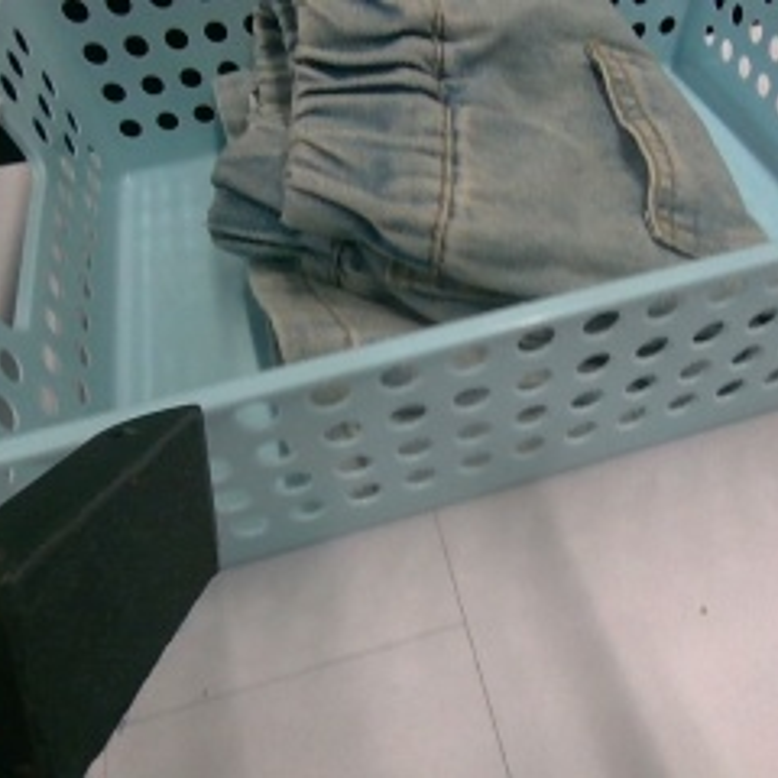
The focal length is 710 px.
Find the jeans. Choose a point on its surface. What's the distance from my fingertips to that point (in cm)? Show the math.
Where the fingertips would meet: pixel (537, 442), depth ≈ 11.2 cm
Jeans: pixel (494, 147), depth ≈ 20.0 cm
Ahead = object depth − fingertip depth = 20.0 − 11.2 = 8.8 cm
Right of the fingertips ≈ -0.5 cm
Down from the fingertips ≈ -7.7 cm
Total distance = √(ahead² + right² + down²) = √(8.8² + (-0.5)² + (-7.7)²) = 11.7 cm
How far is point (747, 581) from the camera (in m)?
0.186
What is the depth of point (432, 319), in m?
0.205
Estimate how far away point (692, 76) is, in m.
0.325
